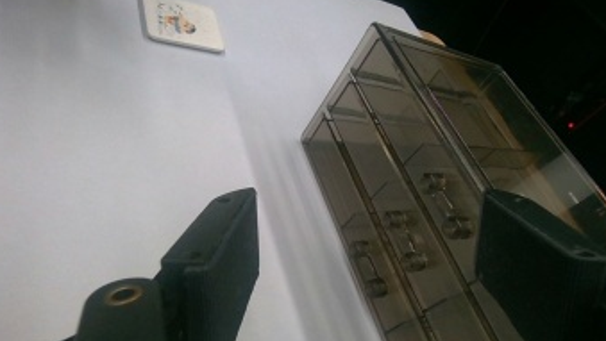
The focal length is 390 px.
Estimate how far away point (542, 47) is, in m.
1.455
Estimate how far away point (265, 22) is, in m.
0.378
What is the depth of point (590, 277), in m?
0.066
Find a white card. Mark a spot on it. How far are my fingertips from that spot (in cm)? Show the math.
Where the fingertips would meet: pixel (355, 213), depth ≈ 11.2 cm
White card: pixel (181, 22), depth ≈ 30.5 cm
Forward = object depth - fingertip depth = 30.5 - 11.2 = 19.3 cm
Right of the fingertips ≈ -12.2 cm
Down from the fingertips ≈ -14.0 cm
Total distance = √(forward² + right² + down²) = √(19.3² + (-12.2)² + (-14.0)²) = 26.8 cm
